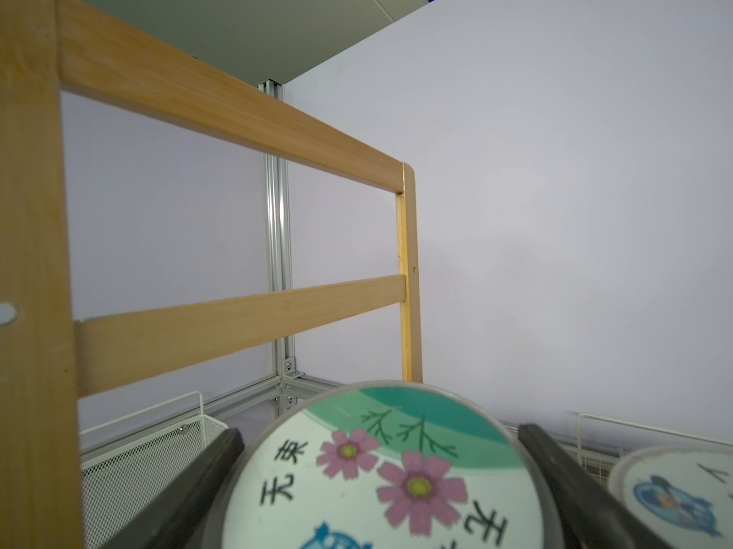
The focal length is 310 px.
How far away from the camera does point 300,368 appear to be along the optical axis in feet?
2.03

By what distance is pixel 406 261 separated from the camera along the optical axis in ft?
0.77

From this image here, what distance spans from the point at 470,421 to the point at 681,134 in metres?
0.37

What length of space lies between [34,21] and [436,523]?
14.4 cm

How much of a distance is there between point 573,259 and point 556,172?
0.10 meters

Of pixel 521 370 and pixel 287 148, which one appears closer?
pixel 287 148

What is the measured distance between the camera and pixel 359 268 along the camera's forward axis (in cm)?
52.2

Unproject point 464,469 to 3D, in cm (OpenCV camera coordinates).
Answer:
(2.5, 4.5, 7.7)

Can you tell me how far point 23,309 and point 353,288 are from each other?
13.2cm

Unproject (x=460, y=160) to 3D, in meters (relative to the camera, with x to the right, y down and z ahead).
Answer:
(0.127, -0.144, 0.408)

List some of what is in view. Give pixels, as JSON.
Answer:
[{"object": "bamboo shelf", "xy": [1, 238]}]

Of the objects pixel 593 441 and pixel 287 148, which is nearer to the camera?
pixel 287 148

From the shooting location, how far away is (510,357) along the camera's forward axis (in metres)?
0.39

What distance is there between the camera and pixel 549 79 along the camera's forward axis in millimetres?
343

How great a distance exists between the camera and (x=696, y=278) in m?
0.28

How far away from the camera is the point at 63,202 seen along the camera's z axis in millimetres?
81

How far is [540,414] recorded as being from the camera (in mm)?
373

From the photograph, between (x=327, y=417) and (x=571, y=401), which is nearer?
(x=327, y=417)
